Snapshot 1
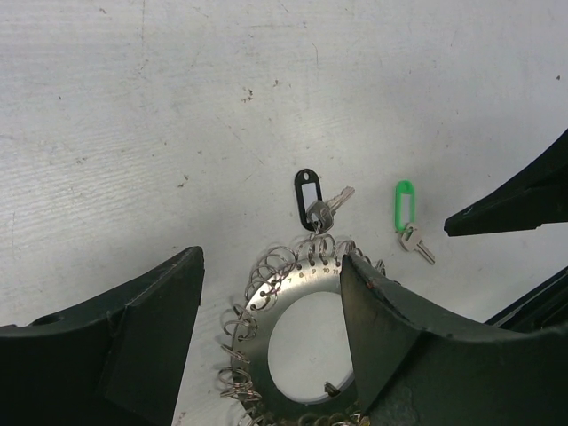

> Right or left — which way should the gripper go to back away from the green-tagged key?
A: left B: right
A
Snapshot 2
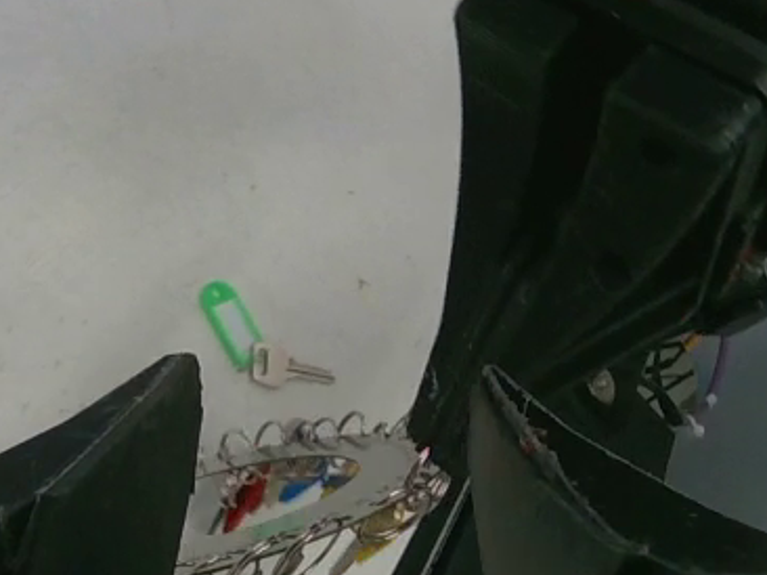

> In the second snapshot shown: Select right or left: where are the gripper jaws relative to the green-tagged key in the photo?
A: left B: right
B
